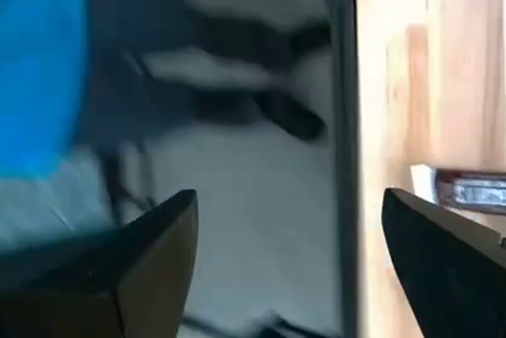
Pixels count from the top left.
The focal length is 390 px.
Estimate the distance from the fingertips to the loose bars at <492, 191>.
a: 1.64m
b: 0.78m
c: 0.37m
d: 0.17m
d

